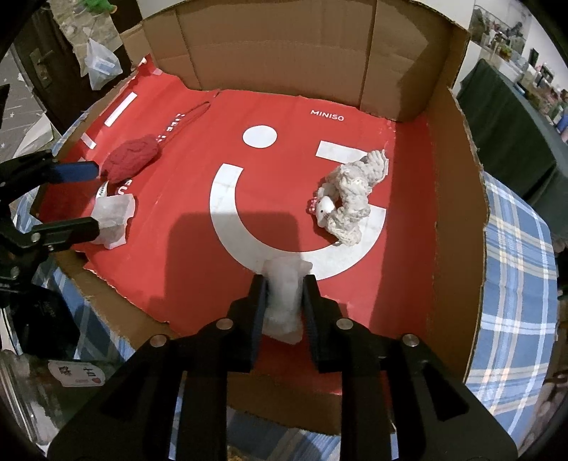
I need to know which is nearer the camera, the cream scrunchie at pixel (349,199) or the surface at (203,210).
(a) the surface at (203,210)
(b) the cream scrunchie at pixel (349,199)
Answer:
(b)
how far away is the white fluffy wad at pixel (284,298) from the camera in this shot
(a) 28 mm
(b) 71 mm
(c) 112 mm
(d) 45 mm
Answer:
(c)
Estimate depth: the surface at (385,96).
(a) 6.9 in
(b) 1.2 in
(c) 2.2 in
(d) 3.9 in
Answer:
(a)
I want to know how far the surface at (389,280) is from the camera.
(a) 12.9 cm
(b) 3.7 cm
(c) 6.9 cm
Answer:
(a)
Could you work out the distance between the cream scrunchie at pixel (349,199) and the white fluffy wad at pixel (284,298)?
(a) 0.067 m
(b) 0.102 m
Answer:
(a)
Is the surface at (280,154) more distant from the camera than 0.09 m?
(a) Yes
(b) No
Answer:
(a)
